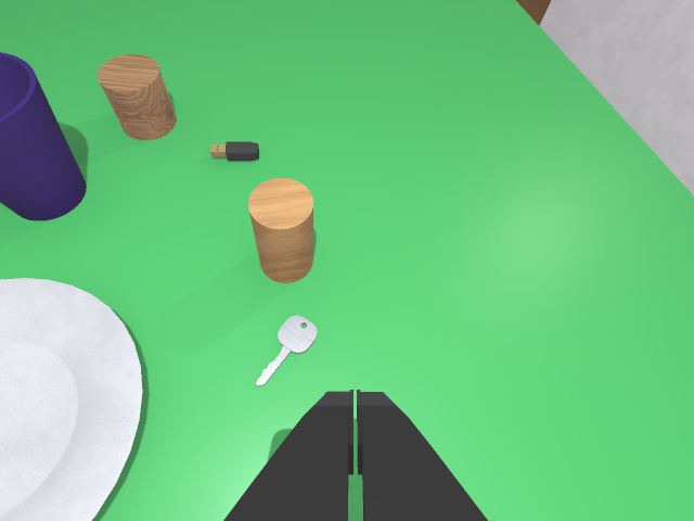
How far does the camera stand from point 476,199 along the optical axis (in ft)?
1.100

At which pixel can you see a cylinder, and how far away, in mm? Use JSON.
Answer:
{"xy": [283, 228], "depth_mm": 231}

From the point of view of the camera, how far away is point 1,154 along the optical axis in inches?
9.34

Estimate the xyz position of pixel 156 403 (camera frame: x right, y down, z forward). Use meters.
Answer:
(-0.108, 0.081, 0.241)

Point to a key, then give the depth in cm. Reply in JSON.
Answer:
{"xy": [291, 343], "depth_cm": 26.2}

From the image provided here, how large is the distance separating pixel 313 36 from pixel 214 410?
36.7 centimetres

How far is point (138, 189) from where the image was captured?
316mm

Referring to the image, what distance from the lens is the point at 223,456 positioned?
0.230 metres

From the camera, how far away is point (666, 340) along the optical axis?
0.285 meters

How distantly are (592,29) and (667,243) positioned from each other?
1381mm

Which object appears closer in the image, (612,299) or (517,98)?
(612,299)

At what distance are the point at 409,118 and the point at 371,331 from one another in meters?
0.205

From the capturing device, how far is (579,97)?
41.0cm

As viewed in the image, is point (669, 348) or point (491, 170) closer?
point (669, 348)

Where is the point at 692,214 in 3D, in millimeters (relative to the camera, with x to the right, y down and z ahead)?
(280, -37, 344)

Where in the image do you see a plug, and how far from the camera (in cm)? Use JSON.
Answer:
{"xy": [235, 151], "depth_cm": 32.8}

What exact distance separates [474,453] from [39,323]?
0.866ft

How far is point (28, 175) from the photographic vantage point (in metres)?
0.258

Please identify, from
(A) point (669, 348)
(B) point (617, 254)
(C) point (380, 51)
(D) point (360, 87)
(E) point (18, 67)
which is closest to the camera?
(E) point (18, 67)

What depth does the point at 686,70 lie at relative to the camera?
44.38 inches

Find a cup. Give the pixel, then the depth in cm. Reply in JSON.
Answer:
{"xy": [34, 149], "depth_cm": 24.9}
